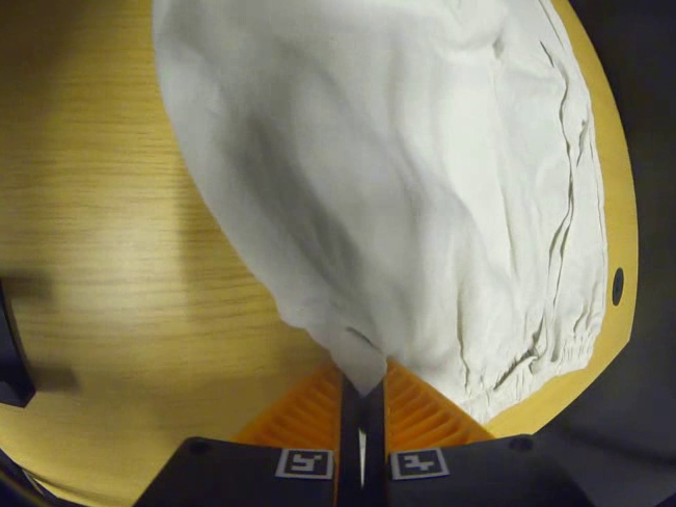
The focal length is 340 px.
What is the depth value of the trousers located at column 375, row 114? Use a full sentence. Answer: Measured from the camera, the trousers located at column 375, row 114 are 14.5 centimeters away.
How far back from the lens is point column 579, row 1? Use a full sentence. Answer: The distance from the camera to point column 579, row 1 is 34.4 centimeters.
Which is nearer to the camera, would you say: point column 167, row 434 or point column 376, row 70? Use a full sentence. Answer: In the depth comparison of point column 167, row 434 and point column 376, row 70, the closer one is point column 167, row 434.
What's the distance from my viewpoint to point column 216, row 45? Use a full sentence. Answer: In camera coordinates, point column 216, row 45 has a depth of 11.5 centimeters.
Which is farther out, point column 502, row 68 or point column 156, row 88? Use a full sentence. Answer: Between point column 502, row 68 and point column 156, row 88, the greater distance from the camera belongs to point column 502, row 68.
What is the depth value of point column 454, row 348? Use a full sentence. Answer: From the lens, point column 454, row 348 is about 17.1 centimeters away.
